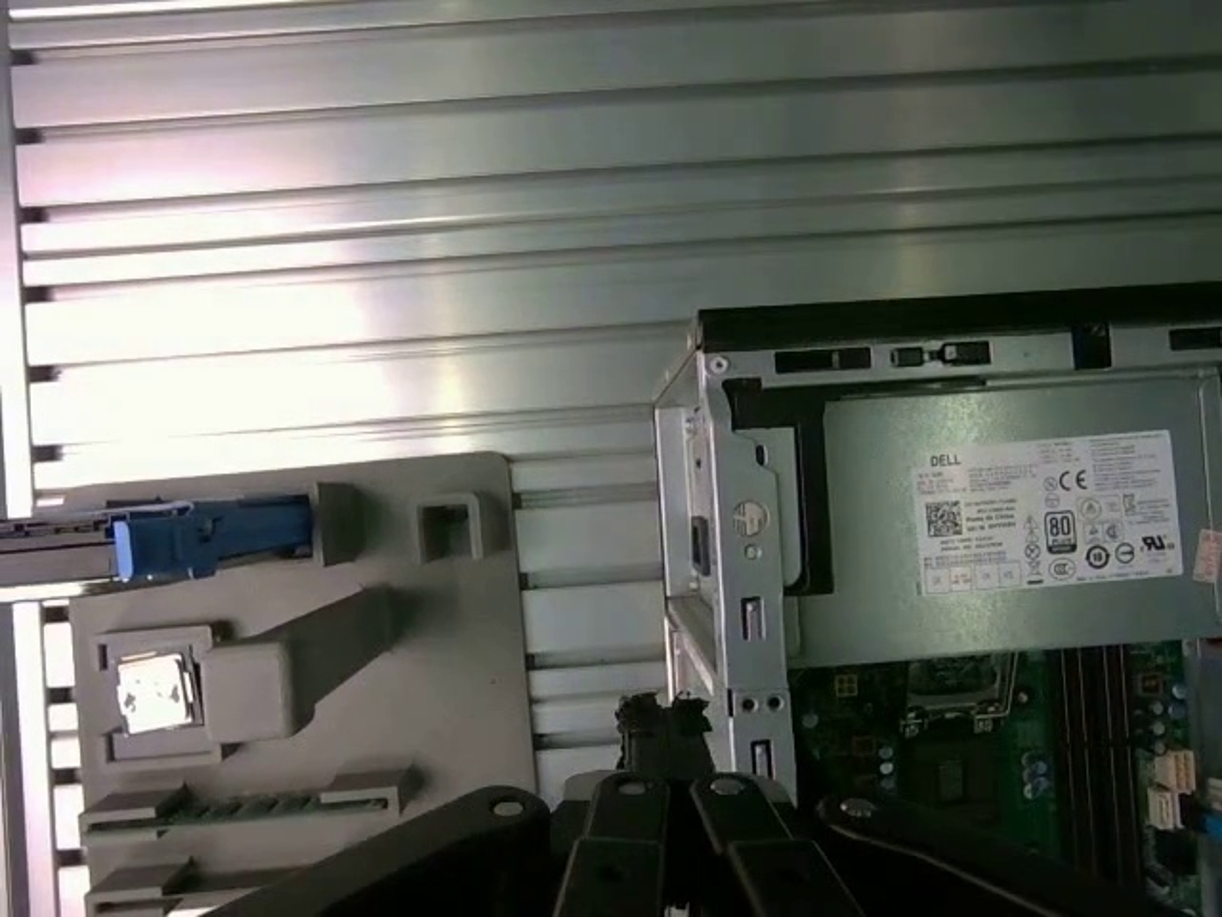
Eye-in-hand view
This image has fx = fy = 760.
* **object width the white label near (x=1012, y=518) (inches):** 1.7
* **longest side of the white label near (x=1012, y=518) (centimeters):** 7.6
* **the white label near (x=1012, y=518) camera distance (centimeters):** 21.7
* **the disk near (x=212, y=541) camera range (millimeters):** 247
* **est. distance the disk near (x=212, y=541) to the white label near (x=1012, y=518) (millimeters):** 249
